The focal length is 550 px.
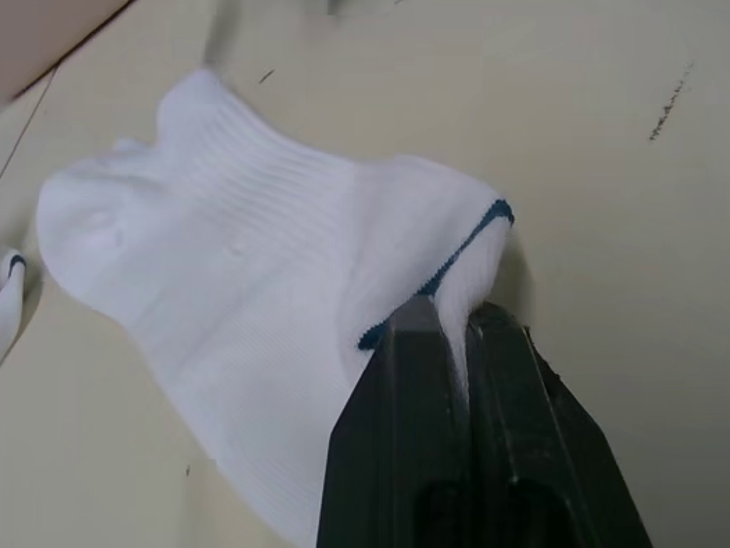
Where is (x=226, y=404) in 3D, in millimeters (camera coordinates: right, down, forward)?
(-31, 30, 128)

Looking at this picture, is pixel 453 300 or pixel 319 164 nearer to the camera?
pixel 453 300

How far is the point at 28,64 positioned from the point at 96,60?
7.8 centimetres

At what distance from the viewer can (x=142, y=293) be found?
174 mm

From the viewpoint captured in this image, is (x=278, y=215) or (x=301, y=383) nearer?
(x=301, y=383)

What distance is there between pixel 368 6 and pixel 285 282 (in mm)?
115

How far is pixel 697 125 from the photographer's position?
10.3 centimetres

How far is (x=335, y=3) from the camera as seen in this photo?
21.0 centimetres

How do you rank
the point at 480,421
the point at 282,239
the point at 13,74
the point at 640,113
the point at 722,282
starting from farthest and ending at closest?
the point at 13,74 > the point at 282,239 > the point at 640,113 > the point at 722,282 > the point at 480,421

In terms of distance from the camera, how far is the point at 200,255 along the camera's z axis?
16.5 centimetres

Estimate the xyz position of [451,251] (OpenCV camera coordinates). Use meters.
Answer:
(0.015, -0.004, 0.098)

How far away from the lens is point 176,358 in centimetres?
14.8

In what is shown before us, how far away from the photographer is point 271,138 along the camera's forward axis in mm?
175

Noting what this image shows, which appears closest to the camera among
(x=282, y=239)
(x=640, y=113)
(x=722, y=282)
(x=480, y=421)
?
(x=480, y=421)

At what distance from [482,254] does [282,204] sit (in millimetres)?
73

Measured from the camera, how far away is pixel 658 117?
0.356ft

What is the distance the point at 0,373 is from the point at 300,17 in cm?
18.3

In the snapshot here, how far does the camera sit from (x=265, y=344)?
0.130 m

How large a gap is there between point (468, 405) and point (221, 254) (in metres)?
0.105

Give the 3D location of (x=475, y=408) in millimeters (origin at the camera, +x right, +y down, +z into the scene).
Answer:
(14, 17, 70)

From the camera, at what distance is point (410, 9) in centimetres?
17.8

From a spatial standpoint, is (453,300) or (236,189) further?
(236,189)
